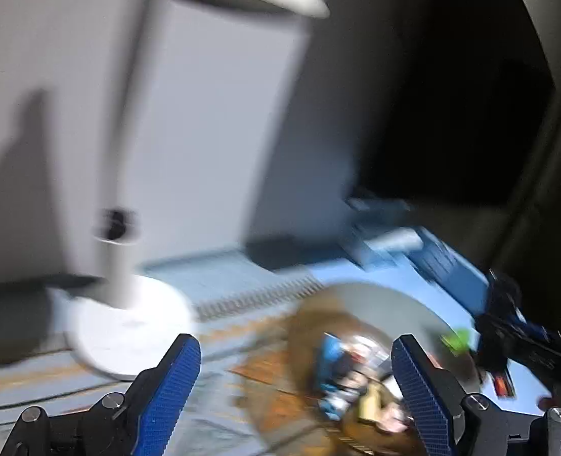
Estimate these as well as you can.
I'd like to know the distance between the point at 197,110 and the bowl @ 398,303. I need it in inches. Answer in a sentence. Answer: The estimated distance from the bowl @ 398,303 to the point at 197,110 is 15.2 inches.
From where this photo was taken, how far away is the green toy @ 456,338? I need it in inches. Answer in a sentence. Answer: Along the camera's viewing axis, the green toy @ 456,338 is 14.0 inches out.
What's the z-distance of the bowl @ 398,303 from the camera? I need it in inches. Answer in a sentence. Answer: Measured from the camera, the bowl @ 398,303 is 17.0 inches away.
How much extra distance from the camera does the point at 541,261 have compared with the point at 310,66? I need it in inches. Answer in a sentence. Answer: Compared with the point at 310,66, the point at 541,261 is farther from the lens by 37.7 inches.
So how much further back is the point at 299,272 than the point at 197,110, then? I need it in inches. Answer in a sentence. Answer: Relative to the camera, the point at 299,272 is deeper than the point at 197,110 by 7.0 inches.
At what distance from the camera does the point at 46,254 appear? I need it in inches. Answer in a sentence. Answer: In camera coordinates, the point at 46,254 has a depth of 12.7 inches.
